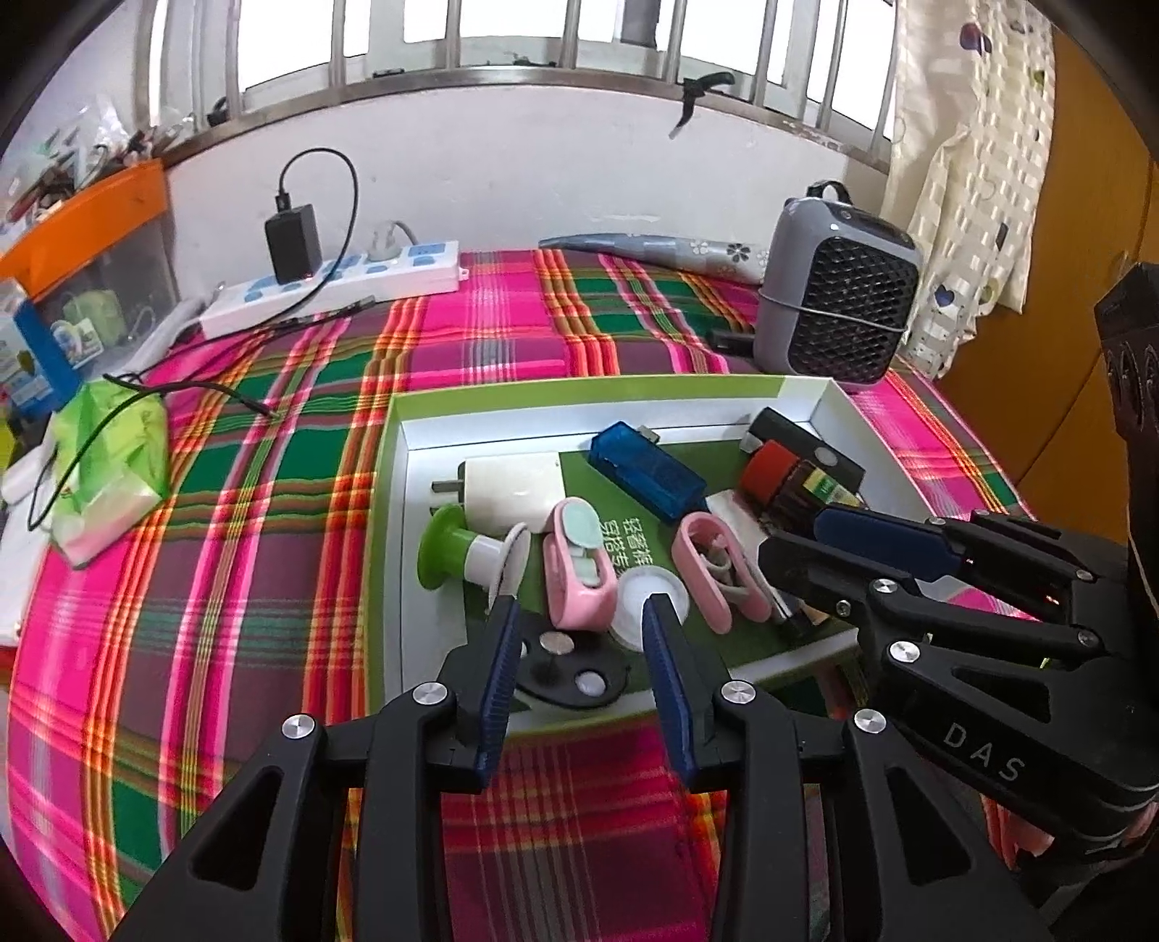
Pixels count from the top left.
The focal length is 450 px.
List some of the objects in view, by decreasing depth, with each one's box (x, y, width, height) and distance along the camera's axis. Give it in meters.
1. white power strip: [200, 241, 267, 97], 0.318 m
2. black power adapter: [265, 189, 57, 96], 0.272 m
3. green and white box: [363, 375, 568, 356], 0.232 m
4. gray portable heater: [754, 181, 167, 207], 0.216 m
5. pink plastic clip: [671, 512, 101, 122], 0.173 m
6. white power adapter: [463, 452, 103, 83], 0.169 m
7. white round cap: [611, 566, 79, 86], 0.150 m
8. pink plastic clip: [543, 498, 75, 133], 0.136 m

